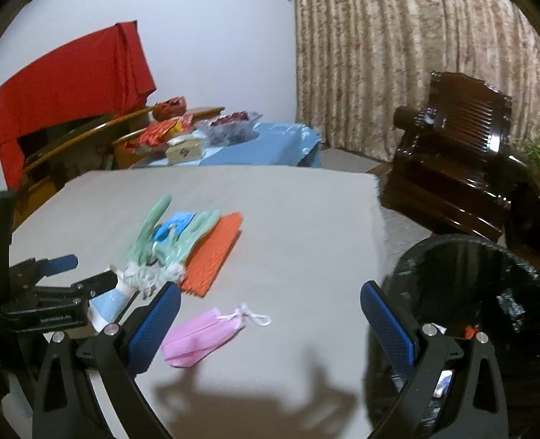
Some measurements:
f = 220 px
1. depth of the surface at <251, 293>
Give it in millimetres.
It's 243 mm away.
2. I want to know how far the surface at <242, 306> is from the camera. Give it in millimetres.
Its depth is about 220 mm.
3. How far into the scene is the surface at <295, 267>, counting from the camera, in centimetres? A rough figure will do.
Depth: 27 cm.
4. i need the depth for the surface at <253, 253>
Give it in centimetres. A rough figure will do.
Roughly 30 cm from the viewpoint.
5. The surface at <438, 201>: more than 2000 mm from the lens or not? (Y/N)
N
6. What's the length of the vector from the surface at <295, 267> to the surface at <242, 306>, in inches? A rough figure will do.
My estimate is 3 in.
